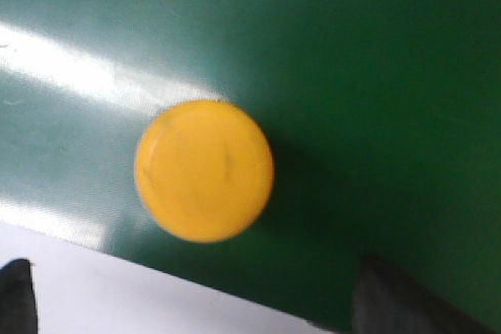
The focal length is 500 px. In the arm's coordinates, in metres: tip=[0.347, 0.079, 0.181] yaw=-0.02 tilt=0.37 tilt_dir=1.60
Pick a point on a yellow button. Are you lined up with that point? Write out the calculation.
Yellow button: pixel (203, 159)
Spot straight below the gripper: (209, 236)
Offset right in the image ≈ -0.001 m
Offset up in the image ≈ 0.032 m
Image right, in the arm's axes = (cos(yaw), sin(yaw)) = (cos(-0.02), sin(-0.02)) = (1.000, -0.020)
Image up, in the arm's axes = (-sin(yaw), cos(yaw)) = (0.020, 1.000)
Move = offset right × image right + offset up × image up = -0.001 × (1.000, -0.020) + 0.032 × (0.020, 1.000) = (0.000, 0.032) m
Goal = tip + move = (0.347, 0.079) + (0.000, 0.032) = (0.347, 0.111) m
Length of the move = √(0.000² + 0.032²) = 0.032 m
Lined up (within 0.02 m)? 0.032 ≥ 0.02, so no
